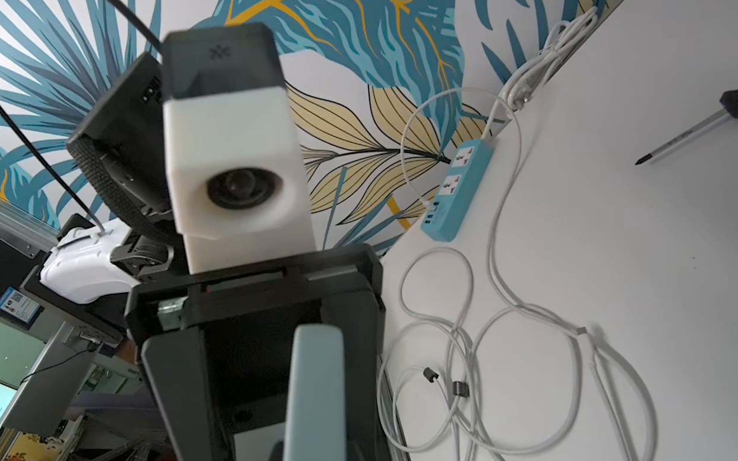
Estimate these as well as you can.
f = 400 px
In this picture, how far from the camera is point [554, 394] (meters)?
0.409 m.
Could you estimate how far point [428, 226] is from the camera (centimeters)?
64.4 cm.
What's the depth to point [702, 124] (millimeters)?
433 mm.
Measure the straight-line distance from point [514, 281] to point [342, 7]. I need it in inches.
17.5 in.
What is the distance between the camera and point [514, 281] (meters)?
0.508 m.
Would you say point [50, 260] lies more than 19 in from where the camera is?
No.
